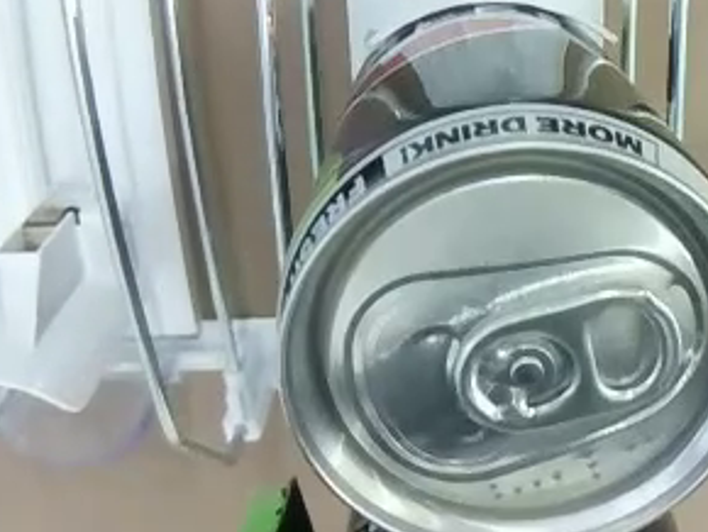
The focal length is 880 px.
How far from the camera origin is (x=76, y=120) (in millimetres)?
237

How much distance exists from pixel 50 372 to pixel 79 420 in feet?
0.31

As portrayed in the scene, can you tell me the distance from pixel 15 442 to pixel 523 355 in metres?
0.25

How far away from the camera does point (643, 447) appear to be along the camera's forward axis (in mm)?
99

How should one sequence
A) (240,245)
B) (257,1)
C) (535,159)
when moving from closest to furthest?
(535,159)
(257,1)
(240,245)

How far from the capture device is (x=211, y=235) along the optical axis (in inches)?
9.82

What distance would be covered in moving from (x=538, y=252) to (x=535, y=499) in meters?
0.03

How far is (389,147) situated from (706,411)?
0.05 metres

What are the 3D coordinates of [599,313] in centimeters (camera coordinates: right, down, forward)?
(2.6, 0.5, 9.2)

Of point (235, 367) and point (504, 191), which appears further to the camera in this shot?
point (235, 367)

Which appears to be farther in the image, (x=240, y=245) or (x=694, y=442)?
(x=240, y=245)

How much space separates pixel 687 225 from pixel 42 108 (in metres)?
0.20

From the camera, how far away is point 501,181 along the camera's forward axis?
88mm

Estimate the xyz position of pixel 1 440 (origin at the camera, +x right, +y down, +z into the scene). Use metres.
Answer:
(-0.128, 0.061, 0.297)

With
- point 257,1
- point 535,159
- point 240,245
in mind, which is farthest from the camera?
point 240,245

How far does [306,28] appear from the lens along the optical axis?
224mm

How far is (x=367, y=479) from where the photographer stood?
10.4cm

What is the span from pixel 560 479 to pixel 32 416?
0.23m

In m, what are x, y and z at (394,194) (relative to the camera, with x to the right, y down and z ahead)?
(0.004, -0.007, 0.090)

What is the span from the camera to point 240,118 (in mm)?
237

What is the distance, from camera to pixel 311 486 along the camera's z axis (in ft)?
0.96

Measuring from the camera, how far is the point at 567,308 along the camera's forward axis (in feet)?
0.30
